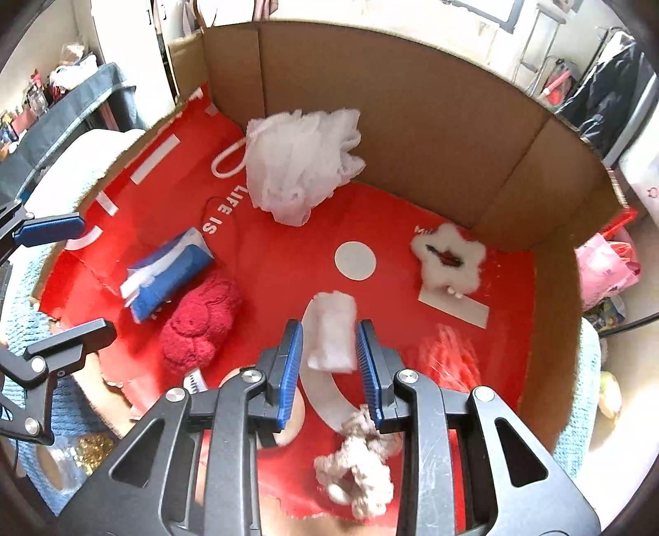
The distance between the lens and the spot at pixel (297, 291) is 17 cm.
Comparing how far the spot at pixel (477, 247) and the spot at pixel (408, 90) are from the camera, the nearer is the spot at pixel (408, 90).
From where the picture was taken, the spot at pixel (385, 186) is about 21 cm away.
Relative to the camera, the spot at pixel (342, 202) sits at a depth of 21 cm.
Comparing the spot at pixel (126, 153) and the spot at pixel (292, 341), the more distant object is the spot at pixel (126, 153).
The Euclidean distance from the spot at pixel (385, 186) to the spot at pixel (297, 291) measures 12 cm.
